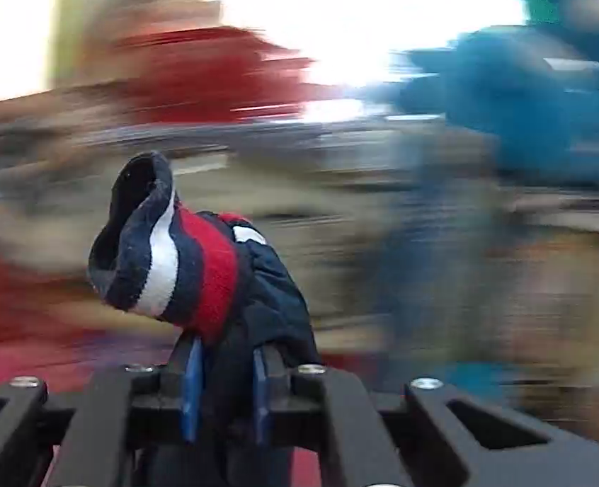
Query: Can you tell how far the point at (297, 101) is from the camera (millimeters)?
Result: 480
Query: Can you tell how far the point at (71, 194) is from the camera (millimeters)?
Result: 375
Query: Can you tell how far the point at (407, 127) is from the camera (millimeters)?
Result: 428
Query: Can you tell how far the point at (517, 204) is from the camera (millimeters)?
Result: 470
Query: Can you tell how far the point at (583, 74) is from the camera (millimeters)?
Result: 455
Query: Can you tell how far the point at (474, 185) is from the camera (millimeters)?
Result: 457
